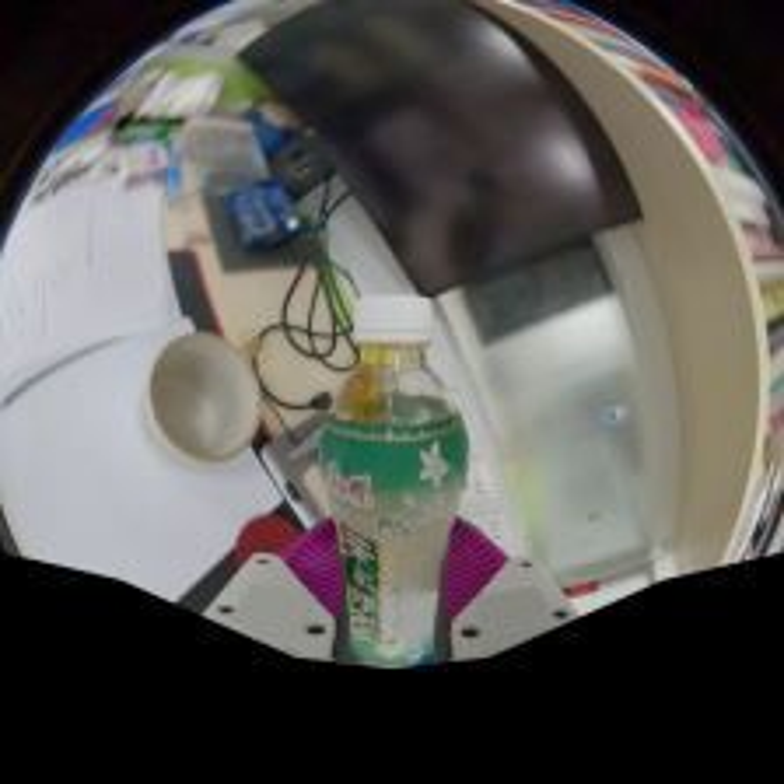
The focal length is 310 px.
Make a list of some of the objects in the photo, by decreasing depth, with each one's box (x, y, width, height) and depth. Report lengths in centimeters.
- black cable: [256, 182, 104, 259]; 40.2 cm
- blue snack packet: [224, 182, 84, 66]; 32.8 cm
- red round object: [234, 514, 67, 56]; 25.5 cm
- white ceramic cup: [144, 332, 118, 130]; 23.0 cm

